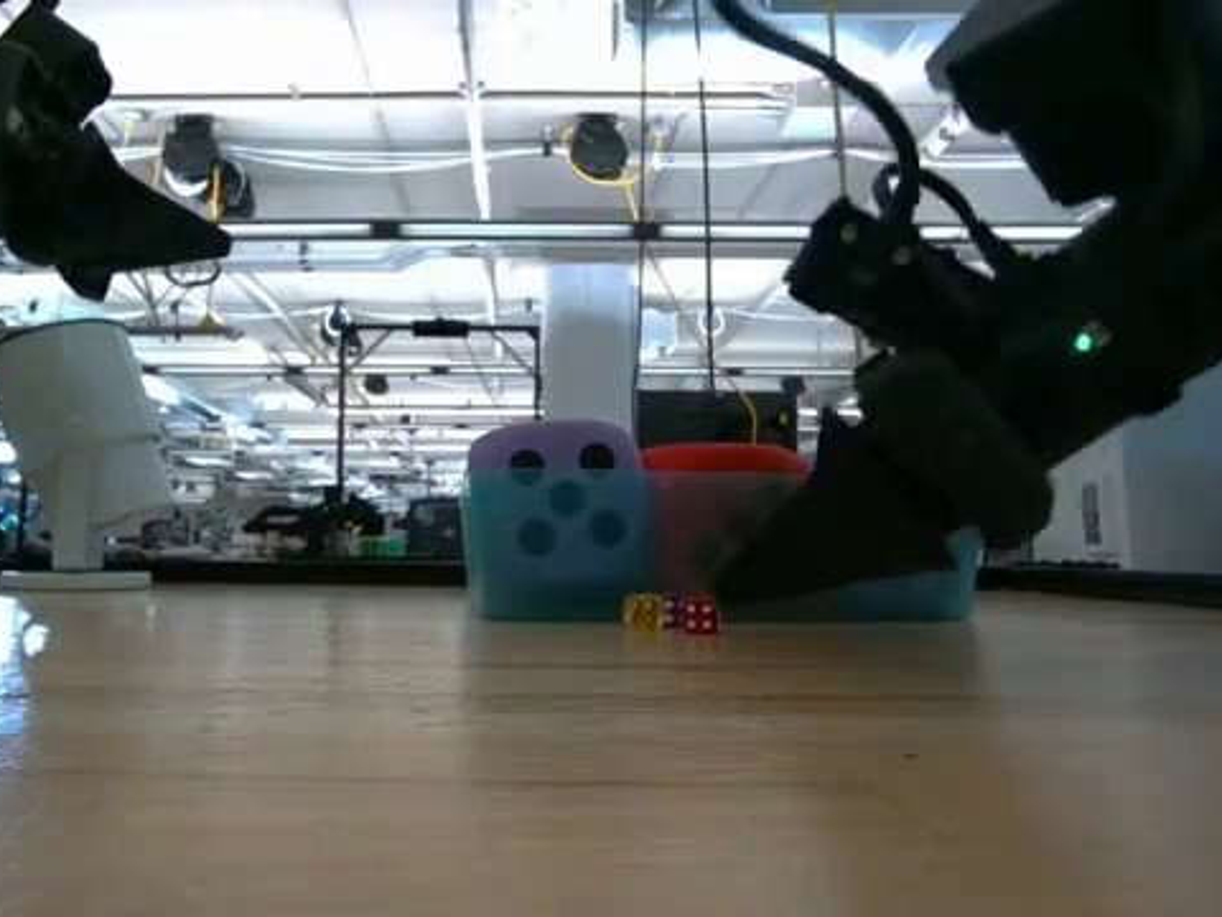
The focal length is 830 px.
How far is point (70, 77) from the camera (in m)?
0.41
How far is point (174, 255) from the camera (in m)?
0.42
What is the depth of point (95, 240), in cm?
39.3
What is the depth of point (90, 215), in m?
0.40
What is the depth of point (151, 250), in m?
0.41
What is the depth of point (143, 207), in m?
0.41
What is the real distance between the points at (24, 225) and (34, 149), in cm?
6.7
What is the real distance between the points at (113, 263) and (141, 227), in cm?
3.1
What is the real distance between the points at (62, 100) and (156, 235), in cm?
8.7
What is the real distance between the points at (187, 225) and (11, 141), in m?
0.09
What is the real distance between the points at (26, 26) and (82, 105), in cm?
4.7
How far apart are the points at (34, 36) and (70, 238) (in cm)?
9.9
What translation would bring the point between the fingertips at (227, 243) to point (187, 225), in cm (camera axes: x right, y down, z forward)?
-1.6, -0.5, -1.4
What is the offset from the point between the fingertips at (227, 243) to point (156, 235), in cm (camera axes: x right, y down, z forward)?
-2.8, 0.1, -2.0
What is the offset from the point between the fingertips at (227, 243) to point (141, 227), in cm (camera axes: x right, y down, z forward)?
-3.5, -0.2, -2.2
